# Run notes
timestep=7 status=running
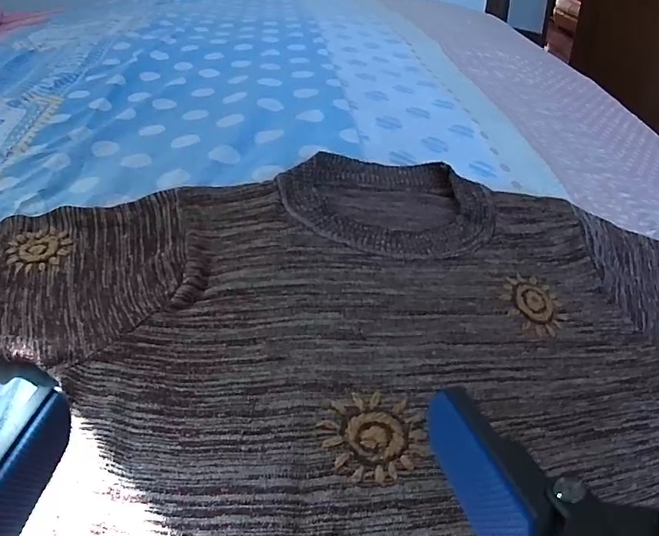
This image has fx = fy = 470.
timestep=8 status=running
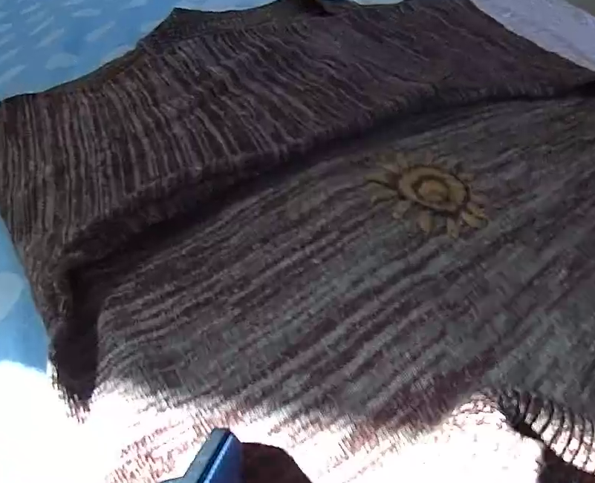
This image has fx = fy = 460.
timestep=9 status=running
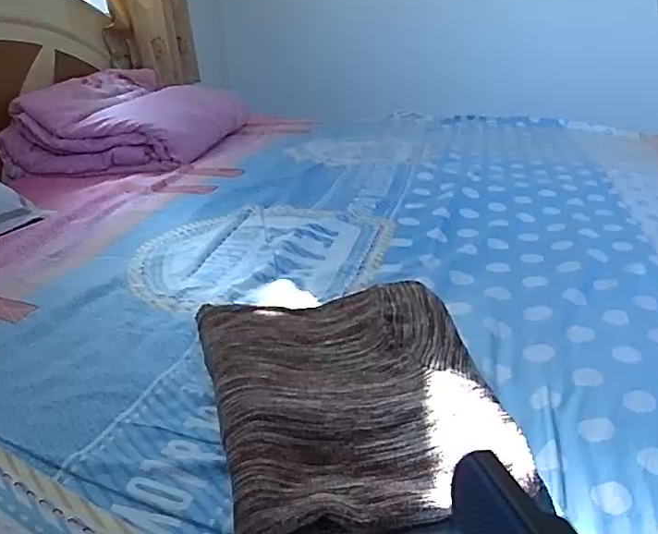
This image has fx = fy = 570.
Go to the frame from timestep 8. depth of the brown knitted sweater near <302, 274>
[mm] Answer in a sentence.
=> Measured from the camera, the brown knitted sweater near <302, 274> is 156mm away.
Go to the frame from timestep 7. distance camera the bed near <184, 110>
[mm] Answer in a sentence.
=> Judging by eye, the bed near <184, 110> is 503mm from the camera.
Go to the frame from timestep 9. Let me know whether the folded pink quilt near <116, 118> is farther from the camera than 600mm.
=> yes
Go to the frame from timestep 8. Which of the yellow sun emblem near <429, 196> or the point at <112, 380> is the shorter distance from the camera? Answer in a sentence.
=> Between the yellow sun emblem near <429, 196> and the point at <112, 380>, the one closer to the camera is the point at <112, 380>.
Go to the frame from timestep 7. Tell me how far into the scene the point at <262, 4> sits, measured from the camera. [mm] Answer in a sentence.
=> The camera sees the point at <262, 4> at a depth of 996mm.
